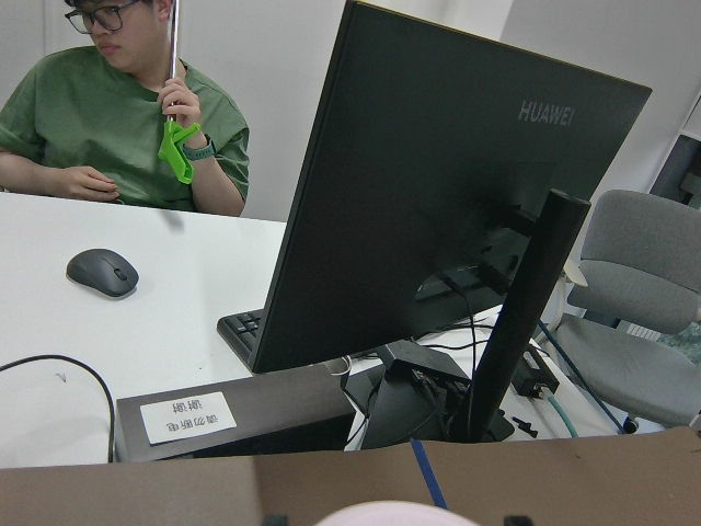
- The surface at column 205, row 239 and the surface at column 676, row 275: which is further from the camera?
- the surface at column 676, row 275
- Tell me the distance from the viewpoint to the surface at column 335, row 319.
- 0.475 metres
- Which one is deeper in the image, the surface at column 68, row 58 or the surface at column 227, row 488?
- the surface at column 68, row 58
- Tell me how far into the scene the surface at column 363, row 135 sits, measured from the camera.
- 0.367 metres
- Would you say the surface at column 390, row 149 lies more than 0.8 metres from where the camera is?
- no
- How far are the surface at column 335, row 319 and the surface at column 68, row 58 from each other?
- 0.968 metres
